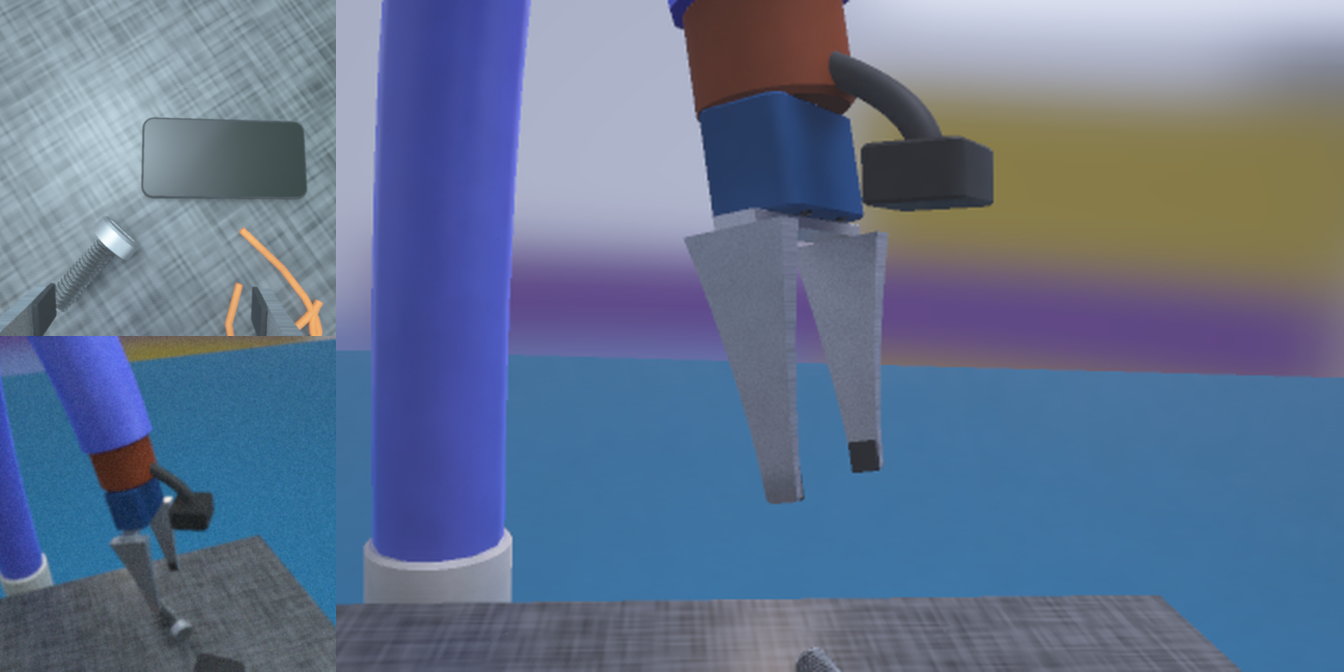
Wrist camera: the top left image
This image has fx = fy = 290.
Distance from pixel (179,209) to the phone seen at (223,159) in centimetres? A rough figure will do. 6 cm
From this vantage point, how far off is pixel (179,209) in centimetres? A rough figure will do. 26 cm
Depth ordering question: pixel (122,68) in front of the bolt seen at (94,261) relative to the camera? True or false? false
